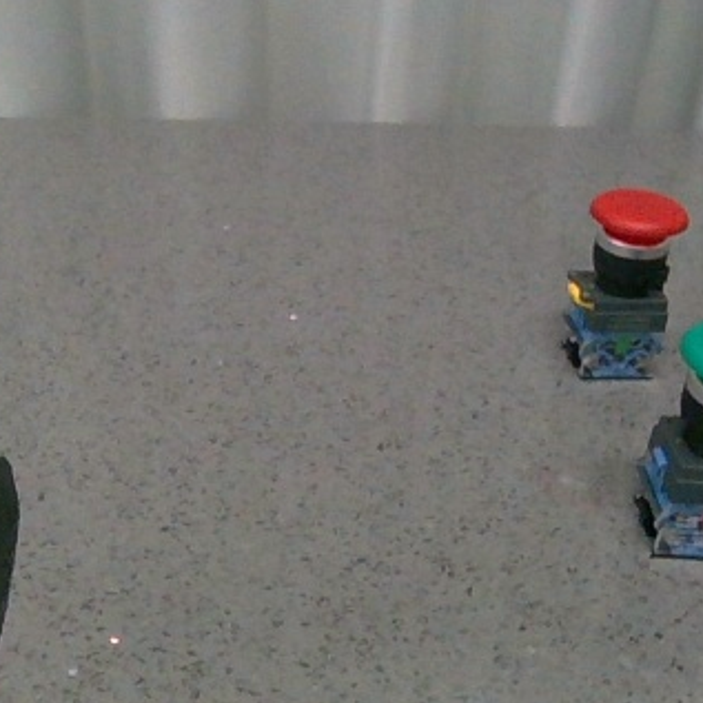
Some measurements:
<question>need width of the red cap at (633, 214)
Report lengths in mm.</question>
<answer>36 mm</answer>
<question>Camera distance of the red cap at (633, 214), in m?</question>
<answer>0.355 m</answer>
